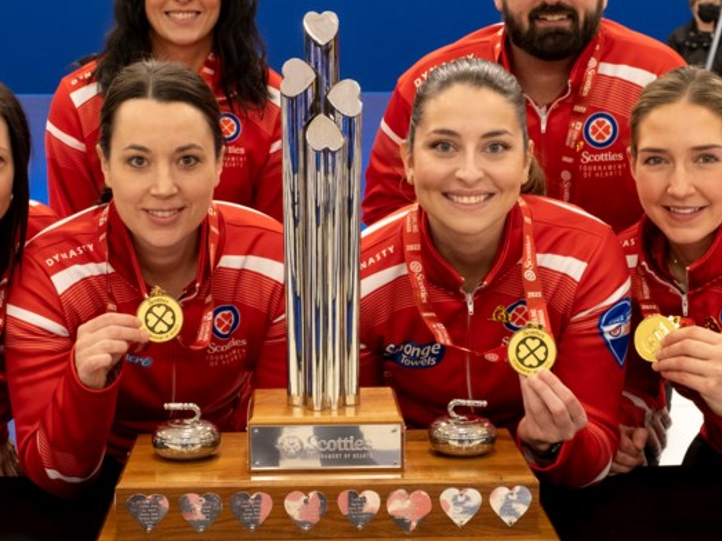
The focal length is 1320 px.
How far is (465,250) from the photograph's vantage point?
240 centimetres

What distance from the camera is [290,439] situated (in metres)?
1.78

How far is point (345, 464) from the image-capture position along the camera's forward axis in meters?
1.78

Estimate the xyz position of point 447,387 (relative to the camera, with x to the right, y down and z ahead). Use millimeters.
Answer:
(161, 216, 2438)

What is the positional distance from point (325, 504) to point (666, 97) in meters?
1.14

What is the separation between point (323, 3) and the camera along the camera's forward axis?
401 inches

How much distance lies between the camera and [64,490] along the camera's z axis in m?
2.08

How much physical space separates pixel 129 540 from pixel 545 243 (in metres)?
0.99

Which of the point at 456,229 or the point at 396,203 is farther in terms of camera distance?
the point at 396,203

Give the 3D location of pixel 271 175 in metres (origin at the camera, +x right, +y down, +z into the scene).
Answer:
(-0.23, -0.24, 3.33)

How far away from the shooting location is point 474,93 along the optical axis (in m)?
2.20

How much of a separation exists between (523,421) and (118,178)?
0.81m

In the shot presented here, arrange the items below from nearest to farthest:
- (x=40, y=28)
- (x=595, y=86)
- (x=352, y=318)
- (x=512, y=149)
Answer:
(x=352, y=318), (x=512, y=149), (x=595, y=86), (x=40, y=28)

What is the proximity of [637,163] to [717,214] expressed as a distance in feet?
0.62

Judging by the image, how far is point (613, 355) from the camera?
7.53 feet

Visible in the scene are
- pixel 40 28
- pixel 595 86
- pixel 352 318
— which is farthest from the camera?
pixel 40 28

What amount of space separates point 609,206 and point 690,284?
2.46 ft

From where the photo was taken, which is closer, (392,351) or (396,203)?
(392,351)

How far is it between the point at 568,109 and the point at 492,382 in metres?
0.95

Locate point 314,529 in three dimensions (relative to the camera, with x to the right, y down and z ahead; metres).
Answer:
(-0.06, 0.34, 1.75)

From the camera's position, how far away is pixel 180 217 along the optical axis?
89.9 inches

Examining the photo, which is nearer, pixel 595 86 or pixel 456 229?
pixel 456 229

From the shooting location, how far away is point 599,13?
10.3ft
